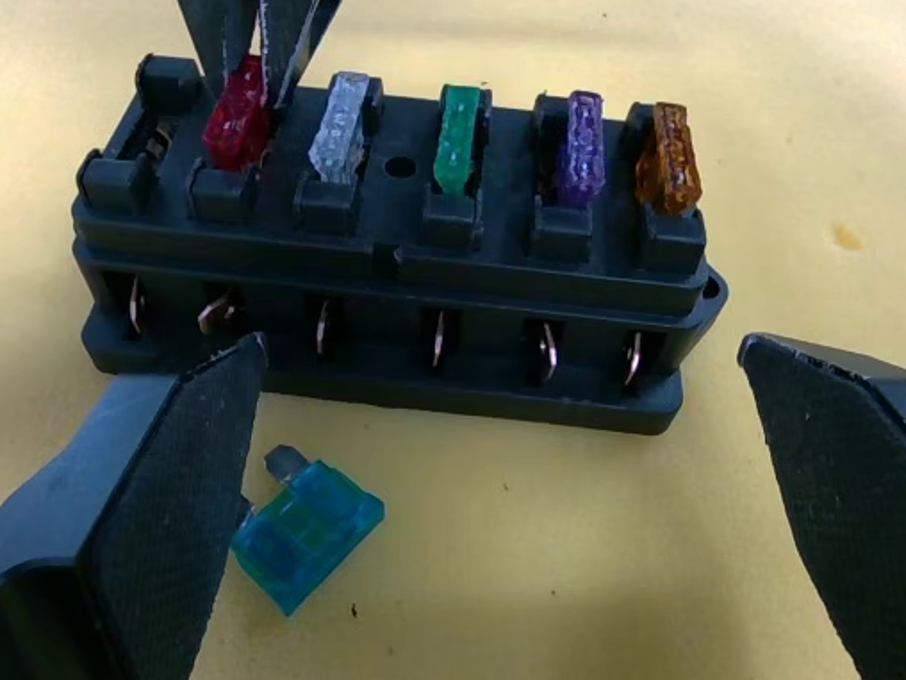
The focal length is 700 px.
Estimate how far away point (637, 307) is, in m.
0.105
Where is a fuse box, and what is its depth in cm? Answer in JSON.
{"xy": [402, 275], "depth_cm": 10.4}
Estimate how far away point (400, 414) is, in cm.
11.8
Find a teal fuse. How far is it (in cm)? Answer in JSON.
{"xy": [307, 536], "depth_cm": 9.9}
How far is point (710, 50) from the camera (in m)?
0.186
